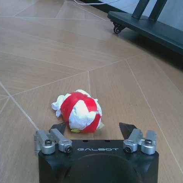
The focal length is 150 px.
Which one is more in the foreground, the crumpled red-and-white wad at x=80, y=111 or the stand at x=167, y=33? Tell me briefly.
It's the crumpled red-and-white wad.

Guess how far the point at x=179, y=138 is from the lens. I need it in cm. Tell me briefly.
Roughly 28.8 cm.

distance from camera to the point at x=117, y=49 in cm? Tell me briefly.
Maybe 58.2 cm.

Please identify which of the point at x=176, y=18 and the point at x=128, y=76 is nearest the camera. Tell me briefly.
The point at x=128, y=76 is nearer the lens.

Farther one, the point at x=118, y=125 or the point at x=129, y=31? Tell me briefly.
That's the point at x=129, y=31.

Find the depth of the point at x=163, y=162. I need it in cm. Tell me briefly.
The point at x=163, y=162 sits about 23.2 cm away.

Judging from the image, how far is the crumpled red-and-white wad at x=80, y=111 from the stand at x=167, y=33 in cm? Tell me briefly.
It's about 65.0 cm.

